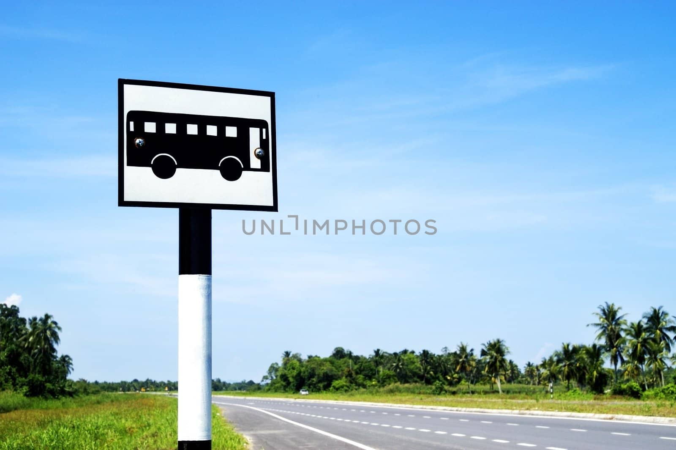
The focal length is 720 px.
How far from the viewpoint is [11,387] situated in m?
69.7

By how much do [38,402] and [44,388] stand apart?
10.5 m

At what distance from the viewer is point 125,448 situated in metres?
16.6

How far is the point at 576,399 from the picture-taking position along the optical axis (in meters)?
58.8

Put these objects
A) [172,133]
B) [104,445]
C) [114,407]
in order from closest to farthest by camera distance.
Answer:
1. [172,133]
2. [104,445]
3. [114,407]

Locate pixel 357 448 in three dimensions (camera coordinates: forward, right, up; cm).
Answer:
(1805, 50, -563)

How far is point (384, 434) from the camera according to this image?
22922 mm

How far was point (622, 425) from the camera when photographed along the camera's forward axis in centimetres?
2339

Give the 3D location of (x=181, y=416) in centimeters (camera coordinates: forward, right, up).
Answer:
(360, -79, -96)

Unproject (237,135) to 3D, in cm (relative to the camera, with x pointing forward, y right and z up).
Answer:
(389, -55, 48)

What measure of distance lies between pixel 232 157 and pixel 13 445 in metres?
16.7

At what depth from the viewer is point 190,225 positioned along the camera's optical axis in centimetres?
371

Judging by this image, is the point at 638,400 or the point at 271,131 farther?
the point at 638,400

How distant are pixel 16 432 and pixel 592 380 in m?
63.3

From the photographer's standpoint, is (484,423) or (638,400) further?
(638,400)

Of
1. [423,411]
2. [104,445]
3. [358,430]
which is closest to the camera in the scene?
[104,445]

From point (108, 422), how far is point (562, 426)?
16.9 meters

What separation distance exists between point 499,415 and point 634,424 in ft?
33.2

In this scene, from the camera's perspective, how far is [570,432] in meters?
20.9

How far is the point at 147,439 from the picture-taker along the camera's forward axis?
19.1m

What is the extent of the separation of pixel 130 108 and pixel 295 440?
19.0 metres

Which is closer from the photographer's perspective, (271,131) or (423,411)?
(271,131)

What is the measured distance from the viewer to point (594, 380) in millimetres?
75500
